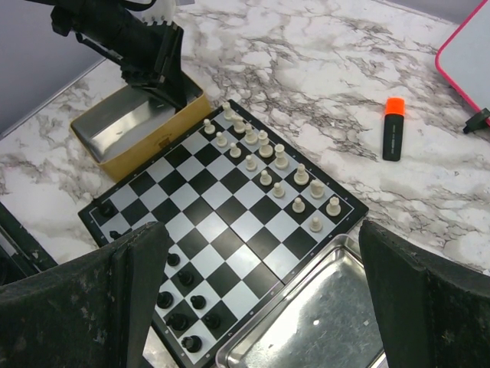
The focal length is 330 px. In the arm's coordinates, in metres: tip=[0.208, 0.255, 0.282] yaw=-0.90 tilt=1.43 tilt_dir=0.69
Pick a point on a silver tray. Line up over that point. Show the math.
Silver tray: at (313, 330)
Spot straight below the gripper: (294, 327)
Offset right in the image: about 0.020 m
Offset up in the image: about -0.003 m
Image right, in the arm's axes = (cos(yaw), sin(yaw)) = (cos(-0.90), sin(-0.90)) = (0.622, -0.783)
Image up, in the arm's axes = (-sin(yaw), cos(yaw)) = (0.783, 0.622)
Move = offset right * image right + offset up * image up = 0.020 * (0.622, -0.783) + (-0.003) * (0.783, 0.622) = (0.010, -0.018) m
Goal = tip + move = (0.208, 0.255) + (0.010, -0.018) = (0.218, 0.237) m
Length of the move = sqrt(0.010^2 + (-0.018)^2) = 0.021 m
Lined up before the move (within 0.02 m)? 0.021 >= 0.02, so no
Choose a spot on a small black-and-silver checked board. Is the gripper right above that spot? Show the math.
Small black-and-silver checked board: at (248, 243)
Spot straight below the gripper: (294, 327)
Offset right in the image: about -0.054 m
Offset up in the image: about 0.095 m
Image right, in the arm's axes = (cos(yaw), sin(yaw)) = (cos(-0.90), sin(-0.90)) = (0.622, -0.783)
Image up, in the arm's axes = (-sin(yaw), cos(yaw)) = (0.783, 0.622)
Move = offset right * image right + offset up * image up = -0.054 * (0.622, -0.783) + 0.095 * (0.783, 0.622) = (0.041, 0.101) m
Goal = tip + move = (0.208, 0.255) + (0.041, 0.101) = (0.249, 0.356) m
Length of the move = sqrt(0.041^2 + 0.101^2) = 0.109 m
Lined up (within 0.02 m)? 0.109 >= 0.02, so no
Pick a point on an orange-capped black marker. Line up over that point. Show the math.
Orange-capped black marker: at (394, 110)
Spot straight below the gripper: (294, 327)
Offset right in the image: about 0.158 m
Offset up in the image: about 0.289 m
Image right, in the arm's axes = (cos(yaw), sin(yaw)) = (cos(-0.90), sin(-0.90)) = (0.622, -0.783)
Image up, in the arm's axes = (-sin(yaw), cos(yaw)) = (0.783, 0.622)
Move = offset right * image right + offset up * image up = 0.158 * (0.622, -0.783) + 0.289 * (0.783, 0.622) = (0.325, 0.056) m
Goal = tip + move = (0.208, 0.255) + (0.325, 0.056) = (0.533, 0.311) m
Length of the move = sqrt(0.325^2 + 0.056^2) = 0.330 m
Lined up before the move (within 0.02 m)? 0.330 >= 0.02, so no
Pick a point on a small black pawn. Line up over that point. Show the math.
Small black pawn: at (164, 304)
Spot straight below the gripper: (294, 327)
Offset right in the image: about -0.147 m
Offset up in the image: about 0.024 m
Image right, in the arm's axes = (cos(yaw), sin(yaw)) = (cos(-0.90), sin(-0.90)) = (0.622, -0.783)
Image up, in the arm's axes = (-sin(yaw), cos(yaw)) = (0.783, 0.622)
Move = offset right * image right + offset up * image up = -0.147 * (0.622, -0.783) + 0.024 * (0.783, 0.622) = (-0.073, 0.130) m
Goal = tip + move = (0.208, 0.255) + (-0.073, 0.130) = (0.135, 0.385) m
Length of the move = sqrt((-0.073)^2 + 0.130^2) = 0.149 m
Lined up before the move (within 0.02 m)? 0.149 >= 0.02, so no
